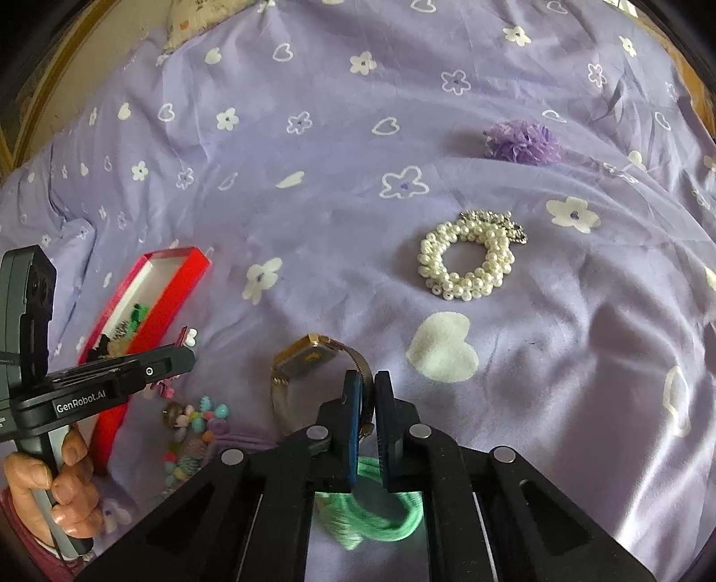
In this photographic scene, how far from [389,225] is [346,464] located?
164 millimetres

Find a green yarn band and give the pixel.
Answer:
[380, 515]

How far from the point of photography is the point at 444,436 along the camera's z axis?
0.239 ft

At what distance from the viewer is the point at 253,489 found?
60 mm

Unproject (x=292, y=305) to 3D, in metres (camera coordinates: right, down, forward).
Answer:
(-0.047, -0.001, 0.179)

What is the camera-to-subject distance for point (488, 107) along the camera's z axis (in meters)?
0.268

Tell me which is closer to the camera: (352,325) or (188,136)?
(352,325)

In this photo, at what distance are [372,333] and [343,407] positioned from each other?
0.064 m

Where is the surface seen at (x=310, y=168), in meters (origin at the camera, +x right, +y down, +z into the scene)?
(-0.063, -0.163, 0.292)

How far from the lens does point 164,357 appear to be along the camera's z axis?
147 mm

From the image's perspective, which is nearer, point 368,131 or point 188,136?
point 368,131

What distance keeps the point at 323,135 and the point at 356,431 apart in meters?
0.379

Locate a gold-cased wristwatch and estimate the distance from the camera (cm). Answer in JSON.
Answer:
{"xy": [309, 353], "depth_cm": 13.4}

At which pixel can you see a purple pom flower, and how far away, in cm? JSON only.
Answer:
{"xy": [523, 143], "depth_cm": 18.5}

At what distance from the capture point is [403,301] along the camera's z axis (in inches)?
5.99

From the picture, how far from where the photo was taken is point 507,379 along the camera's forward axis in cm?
11.2

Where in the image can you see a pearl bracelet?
(465, 259)

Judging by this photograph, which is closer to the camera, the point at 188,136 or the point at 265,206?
the point at 265,206

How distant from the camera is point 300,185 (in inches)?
10.77

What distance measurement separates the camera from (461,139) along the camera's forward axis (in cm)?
25.1

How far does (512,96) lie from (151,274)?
0.599 meters
